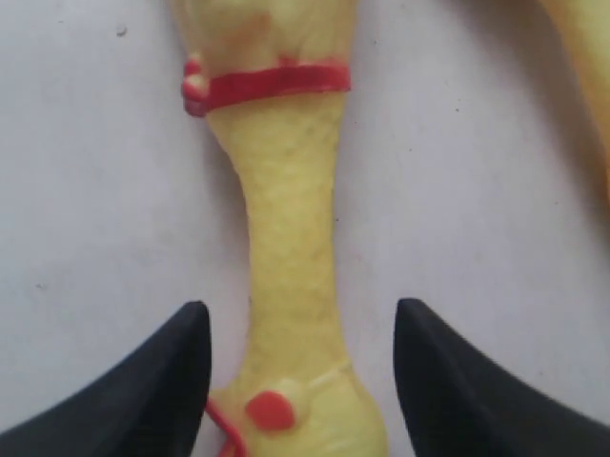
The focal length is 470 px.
[request] The small rubber chicken at 268,66, left or right of the fingertips, and how much? Roughly is fine.
[reply] 8 millimeters to the left.
[request] Tell me how much farther the gripper must advance to line up with the small rubber chicken at 268,66. Roughly is fine.
[reply] Around 17 millimeters.
[request] To aim straight at the small rubber chicken at 268,66, how far up or down in the gripper's frame should the gripper travel? Roughly is fine.
[reply] 64 millimeters up.
